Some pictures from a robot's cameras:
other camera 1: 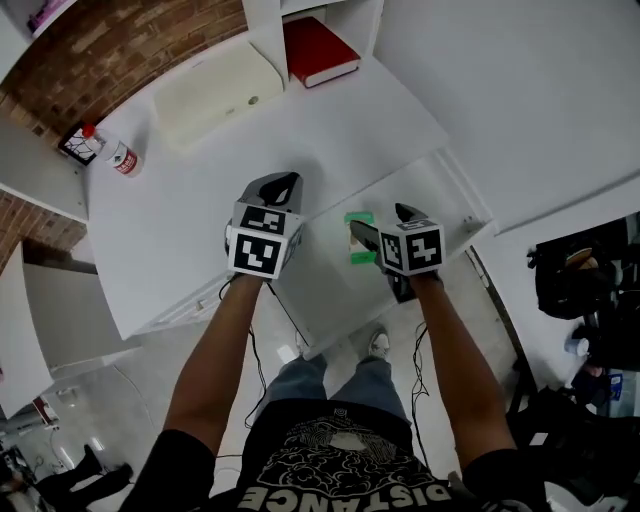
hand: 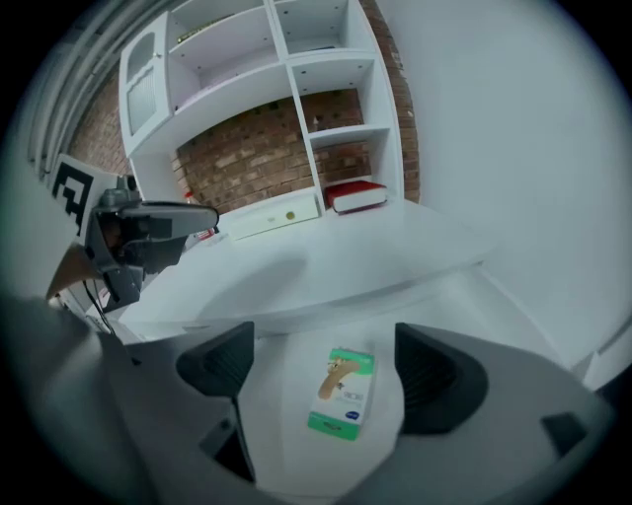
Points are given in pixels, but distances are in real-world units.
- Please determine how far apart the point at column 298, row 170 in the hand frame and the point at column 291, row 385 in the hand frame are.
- 31.6 in
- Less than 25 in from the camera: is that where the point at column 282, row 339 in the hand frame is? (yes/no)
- yes
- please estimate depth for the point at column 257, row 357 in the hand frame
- 9.9 in
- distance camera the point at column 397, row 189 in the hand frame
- 18.2 in
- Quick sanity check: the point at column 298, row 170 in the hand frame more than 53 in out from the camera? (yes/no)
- no
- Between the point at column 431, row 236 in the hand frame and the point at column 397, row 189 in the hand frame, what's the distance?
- 10.8 in
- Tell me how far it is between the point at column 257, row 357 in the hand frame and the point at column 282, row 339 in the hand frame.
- 2.6 in
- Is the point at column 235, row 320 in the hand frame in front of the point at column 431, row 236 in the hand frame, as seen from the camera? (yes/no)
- yes
